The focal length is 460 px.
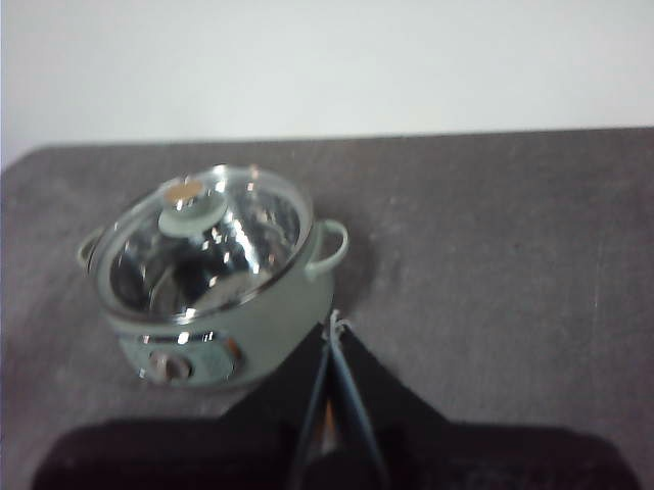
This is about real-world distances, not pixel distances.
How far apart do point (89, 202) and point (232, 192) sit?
1.357ft

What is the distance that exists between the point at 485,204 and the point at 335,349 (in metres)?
0.580

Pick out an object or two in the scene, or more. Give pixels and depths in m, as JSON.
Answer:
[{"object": "pot", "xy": [246, 338], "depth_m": 0.423}]

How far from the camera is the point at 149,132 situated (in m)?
0.941

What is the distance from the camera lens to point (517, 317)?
0.502m

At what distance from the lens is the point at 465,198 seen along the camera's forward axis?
66.2cm

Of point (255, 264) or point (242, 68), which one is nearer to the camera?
point (255, 264)

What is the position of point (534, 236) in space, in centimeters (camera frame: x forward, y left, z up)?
(58.7, -25.3, 0.9)

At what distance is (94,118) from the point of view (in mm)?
948

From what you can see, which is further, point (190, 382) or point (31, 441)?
point (31, 441)

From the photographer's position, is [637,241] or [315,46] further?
[315,46]

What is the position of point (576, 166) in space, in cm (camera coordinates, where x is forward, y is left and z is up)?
(67.4, -35.1, 11.2)

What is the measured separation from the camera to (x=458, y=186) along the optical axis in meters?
0.686

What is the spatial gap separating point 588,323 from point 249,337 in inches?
13.68

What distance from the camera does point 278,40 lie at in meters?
0.745

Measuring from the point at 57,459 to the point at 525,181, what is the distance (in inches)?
27.49

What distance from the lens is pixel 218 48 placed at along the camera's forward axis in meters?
0.780

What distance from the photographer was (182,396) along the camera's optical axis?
0.497m
